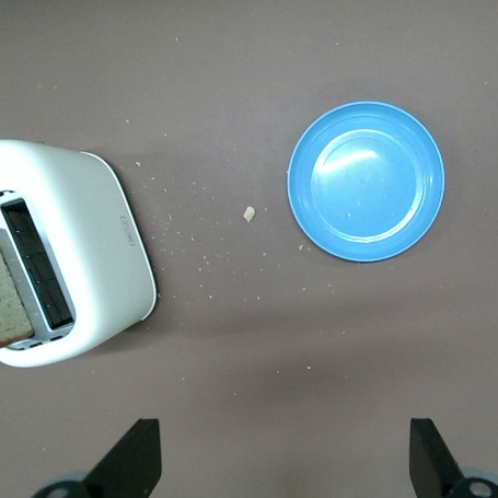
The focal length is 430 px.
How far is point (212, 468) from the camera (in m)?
0.610
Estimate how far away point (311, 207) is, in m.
0.546
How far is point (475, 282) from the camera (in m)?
0.574
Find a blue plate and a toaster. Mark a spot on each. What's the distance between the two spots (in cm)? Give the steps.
Blue plate: at (367, 180), depth ~ 54.5 cm
Toaster: at (53, 203), depth ~ 40.1 cm
Difference in the image plane ~ 32.2 cm
Depth difference = 54.5 - 40.1 = 14.4 cm
Straight-line distance = sqrt(difference in the image plane**2 + depth difference**2) = sqrt(32.2**2 + 14.4**2) = 35.3 cm
